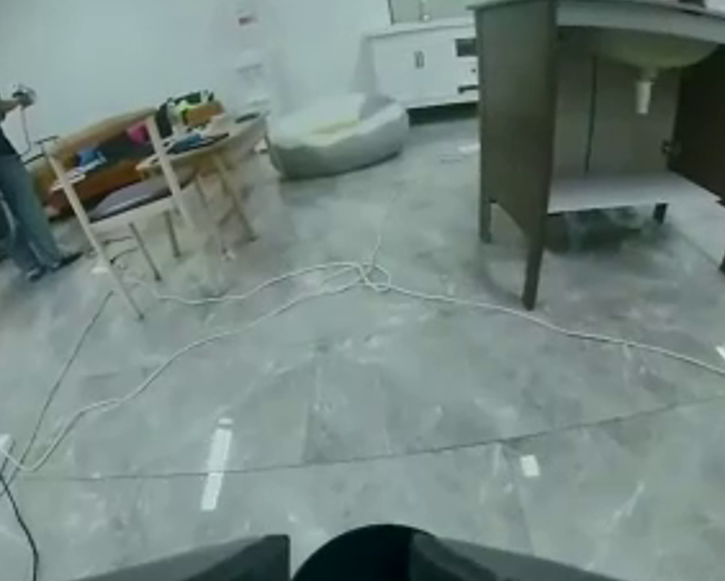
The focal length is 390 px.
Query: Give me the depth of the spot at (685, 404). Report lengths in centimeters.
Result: 66.7 centimeters
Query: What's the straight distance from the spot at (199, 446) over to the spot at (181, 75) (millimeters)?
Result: 3340 millimeters
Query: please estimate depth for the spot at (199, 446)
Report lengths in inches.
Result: 31.0 inches
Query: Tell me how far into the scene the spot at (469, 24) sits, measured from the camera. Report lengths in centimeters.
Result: 267.0 centimeters
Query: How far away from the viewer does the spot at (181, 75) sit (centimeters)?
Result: 299.6 centimeters
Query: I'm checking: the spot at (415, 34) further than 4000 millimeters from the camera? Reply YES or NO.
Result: NO
